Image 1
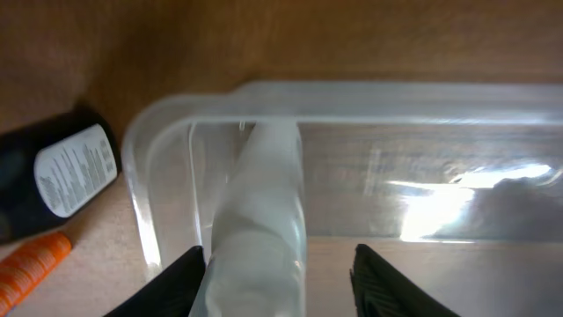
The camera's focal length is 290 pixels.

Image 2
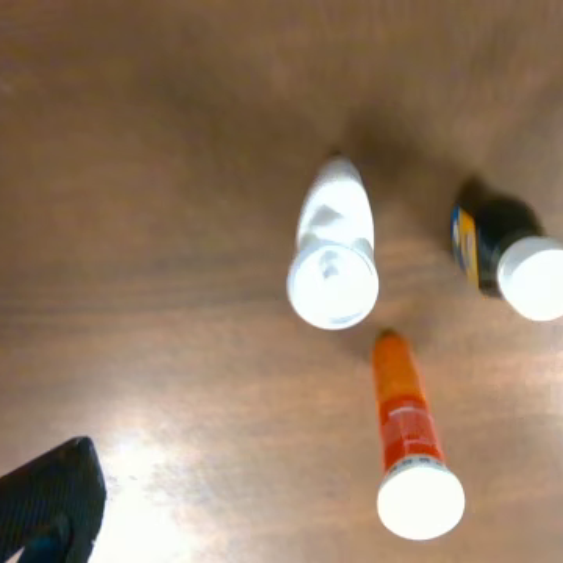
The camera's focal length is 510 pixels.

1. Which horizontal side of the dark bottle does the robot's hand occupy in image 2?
left
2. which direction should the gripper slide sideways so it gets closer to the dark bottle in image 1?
left
